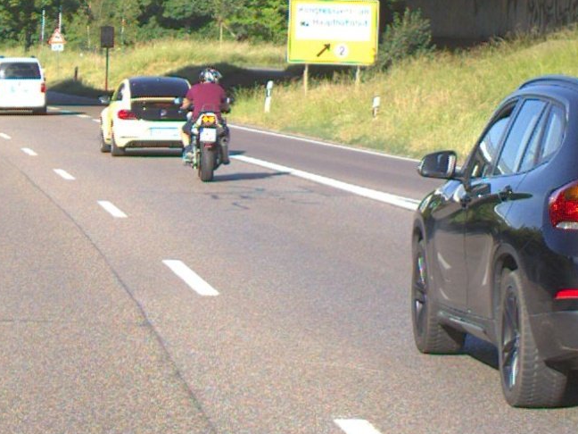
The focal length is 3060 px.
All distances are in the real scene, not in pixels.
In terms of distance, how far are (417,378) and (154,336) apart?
2717 mm

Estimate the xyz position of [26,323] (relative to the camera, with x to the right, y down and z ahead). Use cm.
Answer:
(-160, 65, 1859)

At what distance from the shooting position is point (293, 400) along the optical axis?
575 inches

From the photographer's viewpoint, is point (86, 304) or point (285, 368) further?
point (86, 304)

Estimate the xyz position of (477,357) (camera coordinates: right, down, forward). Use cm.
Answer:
(98, 73, 1607)

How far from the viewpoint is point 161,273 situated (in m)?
23.6

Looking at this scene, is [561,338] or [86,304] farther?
[86,304]

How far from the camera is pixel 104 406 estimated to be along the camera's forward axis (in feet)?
46.5

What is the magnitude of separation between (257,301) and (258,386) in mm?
5708

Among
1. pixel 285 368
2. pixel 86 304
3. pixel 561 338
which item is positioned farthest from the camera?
pixel 86 304

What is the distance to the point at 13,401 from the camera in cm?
1437

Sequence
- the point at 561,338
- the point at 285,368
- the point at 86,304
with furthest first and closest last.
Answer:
the point at 86,304 > the point at 285,368 > the point at 561,338

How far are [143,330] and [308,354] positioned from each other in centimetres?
164

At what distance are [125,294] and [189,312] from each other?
72.9 inches

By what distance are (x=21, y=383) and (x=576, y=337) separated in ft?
10.3

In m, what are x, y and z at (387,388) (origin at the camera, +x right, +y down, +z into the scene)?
(0.48, 0.84, 15.29)

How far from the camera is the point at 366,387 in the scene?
1534 cm

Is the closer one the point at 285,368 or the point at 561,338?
the point at 561,338

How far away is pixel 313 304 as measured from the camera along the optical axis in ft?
67.9

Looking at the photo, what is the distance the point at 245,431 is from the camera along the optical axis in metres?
13.3

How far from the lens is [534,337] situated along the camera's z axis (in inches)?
567

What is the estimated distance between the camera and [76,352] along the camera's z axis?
55.8 ft

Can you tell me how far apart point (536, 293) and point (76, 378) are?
8.06 ft
